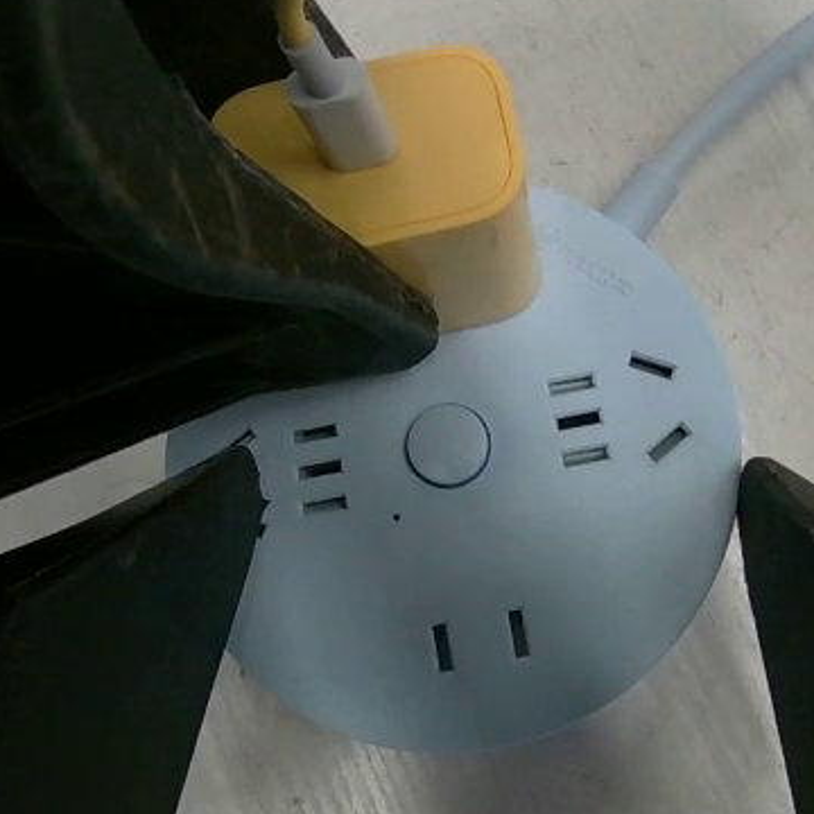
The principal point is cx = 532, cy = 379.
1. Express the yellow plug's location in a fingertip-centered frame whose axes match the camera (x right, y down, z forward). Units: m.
(-0.005, -0.038, -0.033)
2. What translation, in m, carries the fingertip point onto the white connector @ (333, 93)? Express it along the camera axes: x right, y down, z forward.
(-0.017, -0.050, -0.046)
